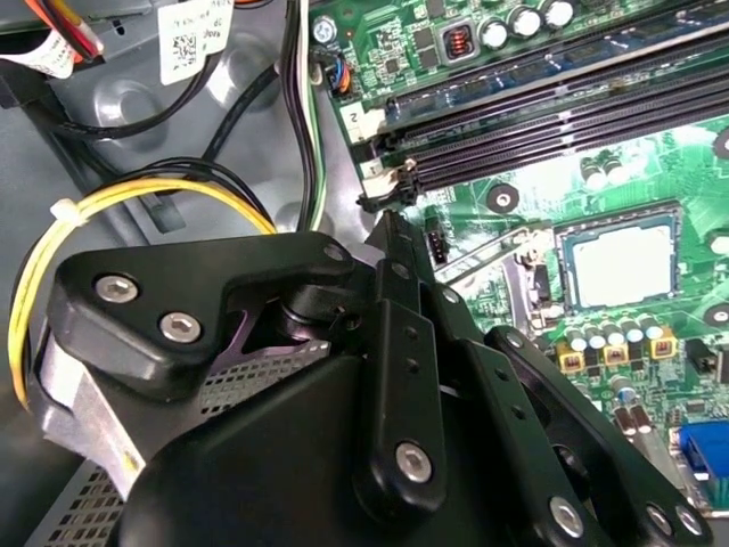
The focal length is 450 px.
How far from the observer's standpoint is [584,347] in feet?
0.63

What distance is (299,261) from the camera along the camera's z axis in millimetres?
106

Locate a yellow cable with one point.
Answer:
[134, 187]

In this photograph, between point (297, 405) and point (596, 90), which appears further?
point (596, 90)

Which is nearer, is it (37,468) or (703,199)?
(37,468)

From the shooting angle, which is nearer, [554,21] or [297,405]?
[297,405]

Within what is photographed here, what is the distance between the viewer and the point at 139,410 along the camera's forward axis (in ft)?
0.23

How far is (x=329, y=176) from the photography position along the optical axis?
0.594 feet

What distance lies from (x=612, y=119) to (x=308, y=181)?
0.342 ft

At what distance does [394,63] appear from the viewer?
14.7cm

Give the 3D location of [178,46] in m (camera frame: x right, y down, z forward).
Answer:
(-0.033, -0.039, 0.079)

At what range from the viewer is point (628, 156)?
0.508ft

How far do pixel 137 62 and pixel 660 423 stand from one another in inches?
11.18

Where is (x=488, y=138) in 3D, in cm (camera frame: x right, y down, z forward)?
(4.2, -4.4, 15.2)

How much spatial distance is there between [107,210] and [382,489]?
0.19 m

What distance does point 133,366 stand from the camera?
0.07m

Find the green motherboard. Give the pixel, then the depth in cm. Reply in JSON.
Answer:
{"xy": [592, 193], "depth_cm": 16.3}

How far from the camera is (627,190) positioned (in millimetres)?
161

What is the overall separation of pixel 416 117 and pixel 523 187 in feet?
0.18

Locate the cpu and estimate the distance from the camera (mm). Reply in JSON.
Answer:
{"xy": [622, 259], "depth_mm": 168}
